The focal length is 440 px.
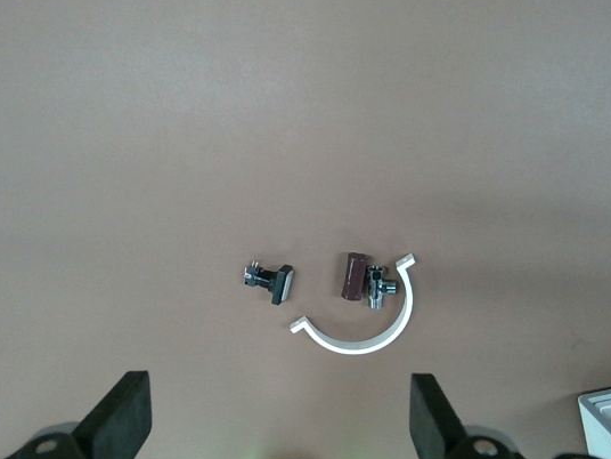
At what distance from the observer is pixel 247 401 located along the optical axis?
26.61 inches

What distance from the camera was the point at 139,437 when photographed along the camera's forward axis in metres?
0.139

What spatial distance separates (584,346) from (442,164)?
1.092 ft

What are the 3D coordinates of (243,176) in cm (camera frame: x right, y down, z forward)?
(-8.5, -7.2, 60.2)

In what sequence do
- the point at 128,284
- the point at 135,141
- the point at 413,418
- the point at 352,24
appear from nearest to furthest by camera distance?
the point at 413,418, the point at 352,24, the point at 135,141, the point at 128,284

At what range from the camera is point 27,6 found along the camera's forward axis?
574 mm

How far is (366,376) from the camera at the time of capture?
0.652 metres

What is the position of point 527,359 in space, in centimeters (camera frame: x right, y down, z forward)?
(31.9, 18.6, 62.9)

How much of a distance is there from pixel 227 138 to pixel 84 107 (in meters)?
0.199

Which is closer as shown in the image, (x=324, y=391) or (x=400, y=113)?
(x=400, y=113)

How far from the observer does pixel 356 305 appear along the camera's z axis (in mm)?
630

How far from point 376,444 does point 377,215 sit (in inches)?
14.14

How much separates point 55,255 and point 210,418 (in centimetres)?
34.0

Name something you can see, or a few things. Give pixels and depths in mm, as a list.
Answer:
- white curved clip [364,347]: 626 mm

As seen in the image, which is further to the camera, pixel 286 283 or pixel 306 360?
pixel 306 360

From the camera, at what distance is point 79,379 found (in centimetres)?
68.9

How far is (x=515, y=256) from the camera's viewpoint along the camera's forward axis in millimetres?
598

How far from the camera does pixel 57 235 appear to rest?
64.0 centimetres
